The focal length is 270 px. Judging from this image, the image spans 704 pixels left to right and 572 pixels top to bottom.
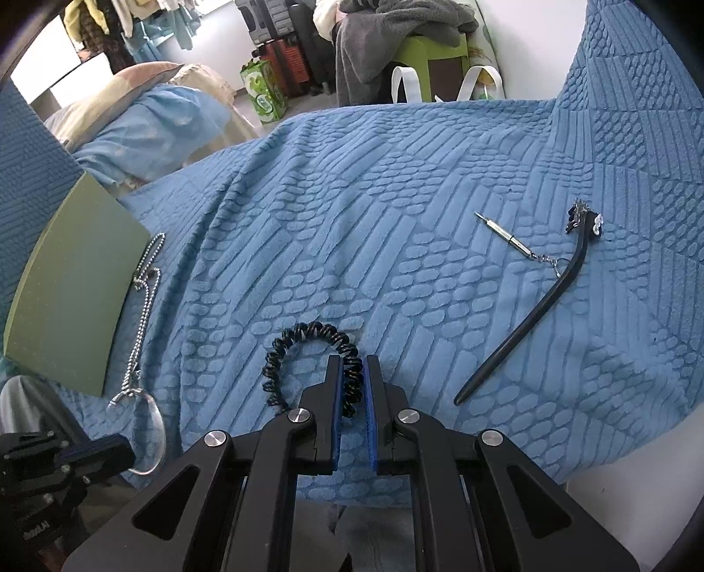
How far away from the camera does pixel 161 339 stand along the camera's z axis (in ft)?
0.521

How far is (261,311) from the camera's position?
15.4 cm

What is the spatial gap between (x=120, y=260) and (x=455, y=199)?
0.973 ft

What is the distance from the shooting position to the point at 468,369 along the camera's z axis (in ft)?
0.391

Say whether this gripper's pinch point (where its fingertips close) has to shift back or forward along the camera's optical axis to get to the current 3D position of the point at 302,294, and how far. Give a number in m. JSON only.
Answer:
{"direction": "forward", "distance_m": 0.025}

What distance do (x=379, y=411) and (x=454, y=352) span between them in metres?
0.061

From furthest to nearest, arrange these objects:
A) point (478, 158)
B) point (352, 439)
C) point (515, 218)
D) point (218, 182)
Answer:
point (218, 182)
point (478, 158)
point (515, 218)
point (352, 439)

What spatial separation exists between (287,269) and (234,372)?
7.0 centimetres

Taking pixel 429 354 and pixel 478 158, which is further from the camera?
pixel 478 158

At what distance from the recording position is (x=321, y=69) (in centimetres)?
108.6

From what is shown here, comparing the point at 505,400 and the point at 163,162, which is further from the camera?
the point at 163,162

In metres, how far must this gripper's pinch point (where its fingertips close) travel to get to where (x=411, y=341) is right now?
0.032

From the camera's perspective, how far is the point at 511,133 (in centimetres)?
20.0

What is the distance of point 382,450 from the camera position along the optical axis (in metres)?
0.067

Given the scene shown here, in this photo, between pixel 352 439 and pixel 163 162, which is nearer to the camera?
pixel 352 439

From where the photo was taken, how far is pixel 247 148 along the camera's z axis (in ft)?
0.855

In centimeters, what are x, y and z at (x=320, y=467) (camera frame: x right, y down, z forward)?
(-0.8, 4.9, 6.5)

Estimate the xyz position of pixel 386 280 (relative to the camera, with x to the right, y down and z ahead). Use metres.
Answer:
(0.021, -0.008, 0.150)

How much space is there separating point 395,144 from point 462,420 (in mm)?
218

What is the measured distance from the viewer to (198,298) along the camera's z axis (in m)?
0.163

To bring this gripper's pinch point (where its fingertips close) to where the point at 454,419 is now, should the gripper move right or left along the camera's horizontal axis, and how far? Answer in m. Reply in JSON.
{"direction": "right", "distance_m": 0.048}

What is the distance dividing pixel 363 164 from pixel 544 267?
0.506 ft

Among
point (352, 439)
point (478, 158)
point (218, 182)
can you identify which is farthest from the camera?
point (218, 182)

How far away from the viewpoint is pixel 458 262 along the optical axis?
0.148 meters

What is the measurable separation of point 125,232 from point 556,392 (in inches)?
14.08

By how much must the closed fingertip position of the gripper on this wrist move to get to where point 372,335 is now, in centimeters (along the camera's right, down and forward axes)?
(1.1, -1.6, 0.7)

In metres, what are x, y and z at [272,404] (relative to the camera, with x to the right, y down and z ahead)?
(-0.038, 0.054, 0.122)
